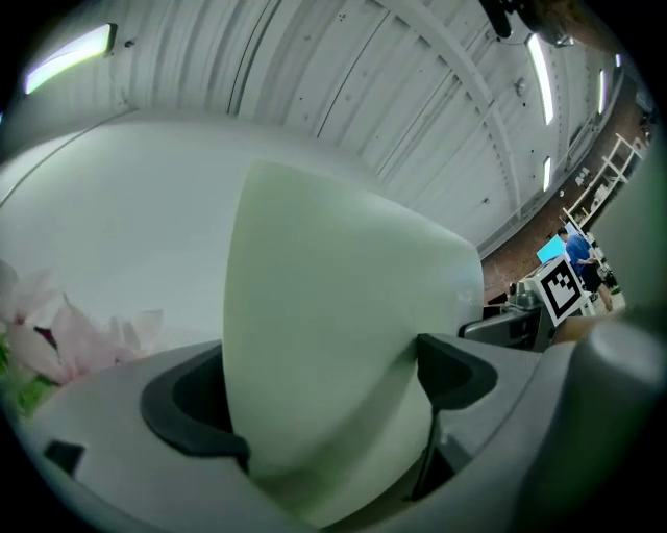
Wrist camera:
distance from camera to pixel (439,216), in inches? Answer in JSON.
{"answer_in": 99.8}
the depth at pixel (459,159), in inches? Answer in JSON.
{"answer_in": 63.7}
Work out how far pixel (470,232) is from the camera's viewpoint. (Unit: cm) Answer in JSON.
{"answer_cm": 330.9}
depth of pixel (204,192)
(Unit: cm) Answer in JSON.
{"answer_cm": 31.1}
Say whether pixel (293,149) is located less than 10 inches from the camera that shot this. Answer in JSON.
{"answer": false}
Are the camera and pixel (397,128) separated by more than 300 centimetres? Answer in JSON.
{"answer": false}
